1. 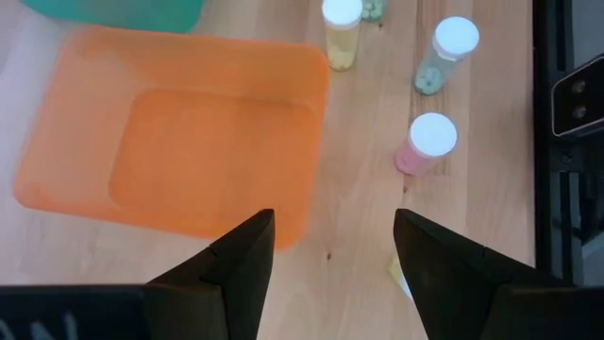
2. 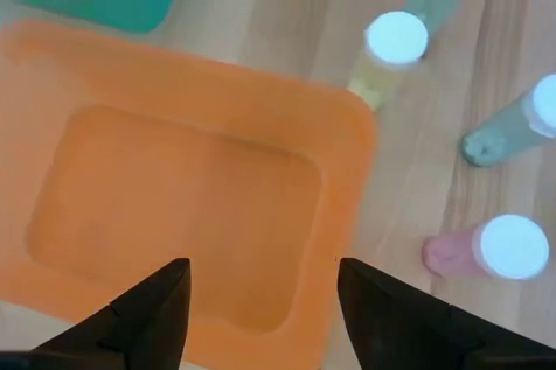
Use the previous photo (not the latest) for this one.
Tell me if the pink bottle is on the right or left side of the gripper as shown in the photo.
right
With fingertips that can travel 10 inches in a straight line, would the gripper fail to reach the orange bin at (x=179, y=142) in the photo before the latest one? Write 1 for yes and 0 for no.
0
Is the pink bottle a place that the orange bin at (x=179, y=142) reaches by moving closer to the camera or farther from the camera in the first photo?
closer
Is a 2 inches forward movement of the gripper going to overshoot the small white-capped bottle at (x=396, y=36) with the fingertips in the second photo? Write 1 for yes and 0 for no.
0
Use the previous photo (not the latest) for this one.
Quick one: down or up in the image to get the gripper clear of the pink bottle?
down
